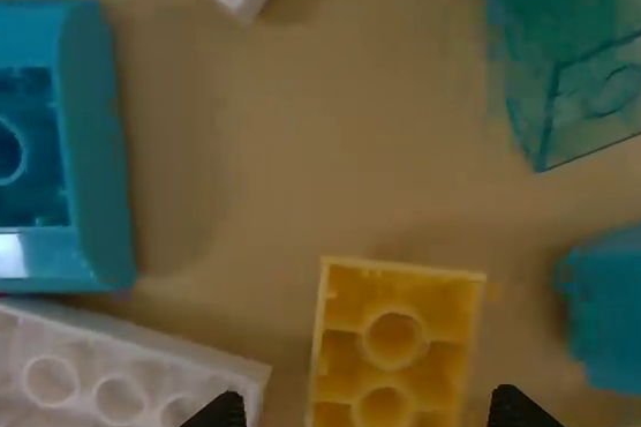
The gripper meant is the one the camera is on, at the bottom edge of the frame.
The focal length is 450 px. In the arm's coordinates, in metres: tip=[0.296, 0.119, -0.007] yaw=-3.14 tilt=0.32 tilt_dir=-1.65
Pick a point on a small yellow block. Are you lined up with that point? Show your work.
Small yellow block: at (387, 402)
Where the gripper would land: (369, 413)
Gap right in the image ≈ 0.004 m
Gap up in the image ≈ 0.005 m
Image right, in the arm's axes = (cos(yaw), sin(yaw)) = (cos(-3.14), sin(-3.14)) = (-1.000, -0.002)
Image up, in the arm's axes = (-sin(yaw), cos(yaw)) = (0.002, -1.000)
Move = gap right * image right + gap up * image up = 0.004 * (-1.000, -0.002) + 0.005 * (0.002, -1.000) = (-0.004, -0.005) m
Target = tip + move = (0.296, 0.119) + (-0.004, -0.005) = (0.292, 0.114) m
Distance to move = sqrt((-0.004)^2 + (-0.005)^2) = 0.006 m
Lined up (within 0.02 m)? 0.006 < 0.02, so yes
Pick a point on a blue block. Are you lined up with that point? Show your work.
Blue block: at (99, 164)
Where the gripper would land: (369, 413)
Gap right in the image ≈ -0.057 m
Gap up in the image ≈ 0.053 m
Image right, in the arm's axes = (cos(yaw), sin(yaw)) = (cos(-3.14), sin(-3.14)) = (-1.000, -0.002)
Image up, in the arm's axes = (-sin(yaw), cos(yaw)) = (0.002, -1.000)
Move = gap right * image right + gap up * image up = -0.057 * (-1.000, -0.002) + 0.053 * (0.002, -1.000) = (0.057, -0.053) m
Target = tip + move = (0.296, 0.119) + (0.057, -0.053) = (0.353, 0.066) m
Distance to move = sqrt(0.057^2 + (-0.053)^2) = 0.078 m
Lined up (within 0.02 m)? 0.078 >= 0.02, so no
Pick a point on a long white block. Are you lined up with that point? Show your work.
Long white block: at (115, 399)
Where the gripper would land: (369, 413)
Gap right in the image ≈ -0.061 m
Gap up in the image ≈ -0.004 m
Image right, in the arm's axes = (cos(yaw), sin(yaw)) = (cos(-3.14), sin(-3.14)) = (-1.000, -0.002)
Image up, in the arm's axes = (-sin(yaw), cos(yaw)) = (0.002, -1.000)
Move = gap right * image right + gap up * image up = -0.061 * (-1.000, -0.002) + (-0.004) * (0.002, -1.000) = (0.061, 0.004) m
Target = tip + move = (0.296, 0.119) + (0.061, 0.004) = (0.357, 0.123) m
Distance to move = sqrt(0.061^2 + 0.004^2) = 0.061 m
Lined up (within 0.02 m)? 0.061 >= 0.02, so no
